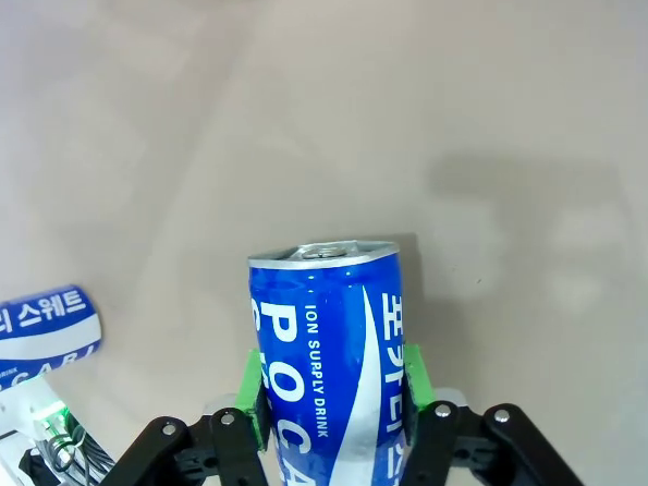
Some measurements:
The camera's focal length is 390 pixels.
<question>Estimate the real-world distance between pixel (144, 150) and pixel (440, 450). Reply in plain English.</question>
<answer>Pixel (144, 150) and pixel (440, 450) are 0.208 m apart.</answer>
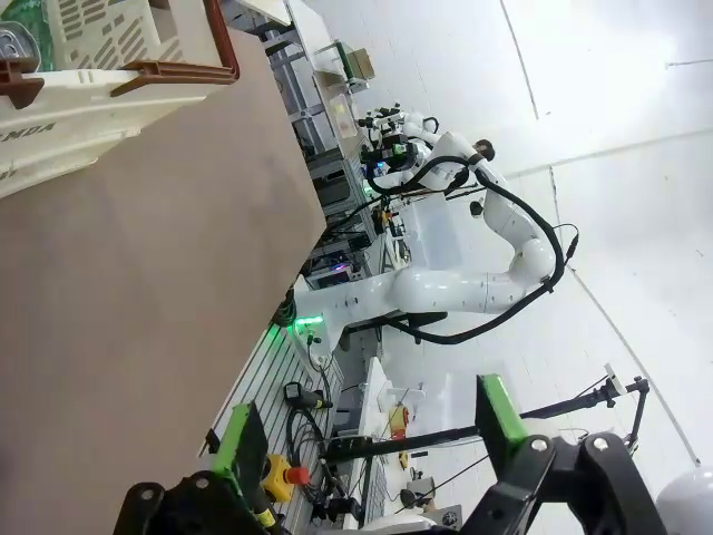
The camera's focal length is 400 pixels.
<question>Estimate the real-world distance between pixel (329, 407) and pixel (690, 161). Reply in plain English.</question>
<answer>Pixel (329, 407) and pixel (690, 161) are 4.117 m apart.</answer>
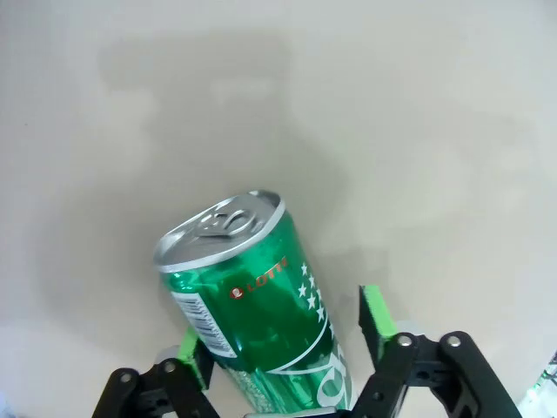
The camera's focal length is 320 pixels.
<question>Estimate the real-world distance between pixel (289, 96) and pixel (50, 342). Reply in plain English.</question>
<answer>Pixel (289, 96) and pixel (50, 342) are 0.185 m apart.</answer>
